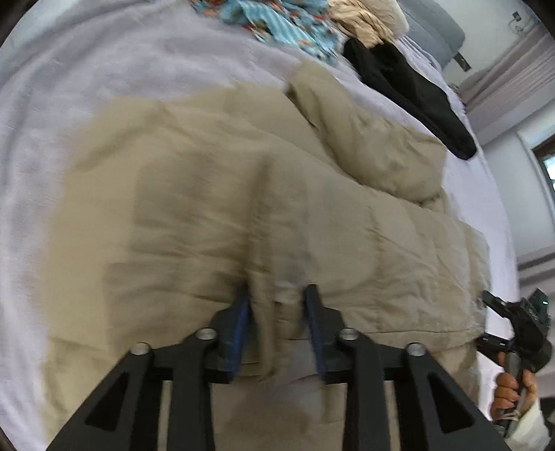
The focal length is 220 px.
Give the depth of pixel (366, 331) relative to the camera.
5.1 in.
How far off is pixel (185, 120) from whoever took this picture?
5.2 in.
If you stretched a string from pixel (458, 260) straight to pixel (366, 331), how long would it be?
6.5 in.
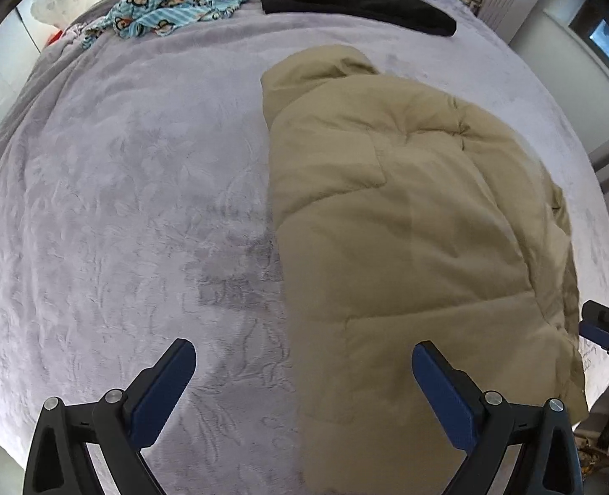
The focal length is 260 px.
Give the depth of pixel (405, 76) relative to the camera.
13.1 in.
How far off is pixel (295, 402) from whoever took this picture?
7.3 in.
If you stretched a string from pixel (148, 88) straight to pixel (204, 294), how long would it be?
13.3 in.
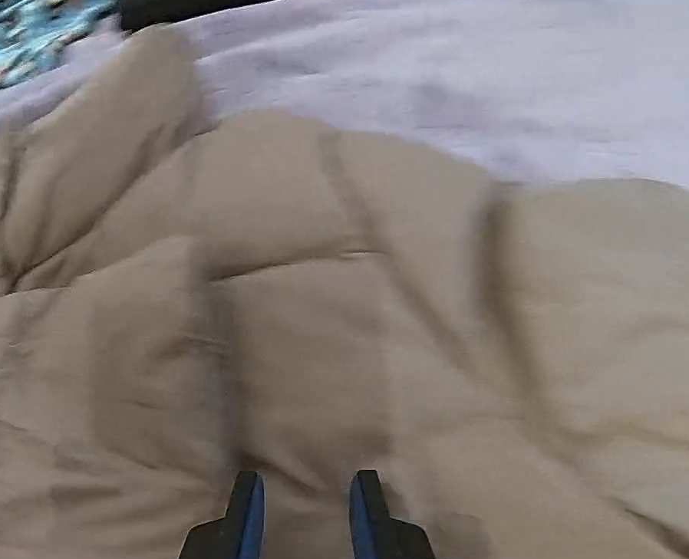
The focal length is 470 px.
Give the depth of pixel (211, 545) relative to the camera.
3.1 in.
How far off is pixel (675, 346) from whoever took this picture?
5.2 in.
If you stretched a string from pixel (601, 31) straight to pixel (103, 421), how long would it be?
18.4 in.
